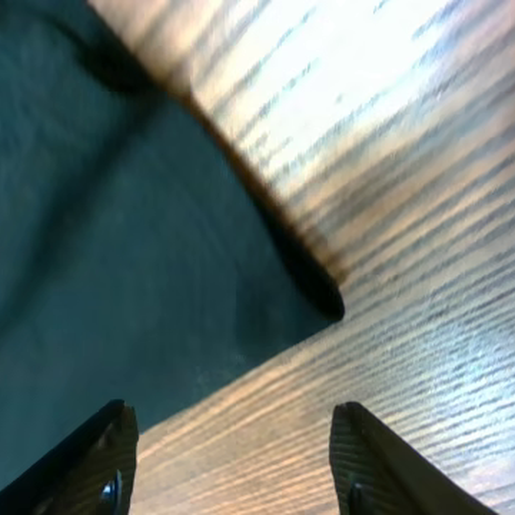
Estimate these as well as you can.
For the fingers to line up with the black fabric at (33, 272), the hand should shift 8 cm left.
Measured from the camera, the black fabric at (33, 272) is 19 cm away.
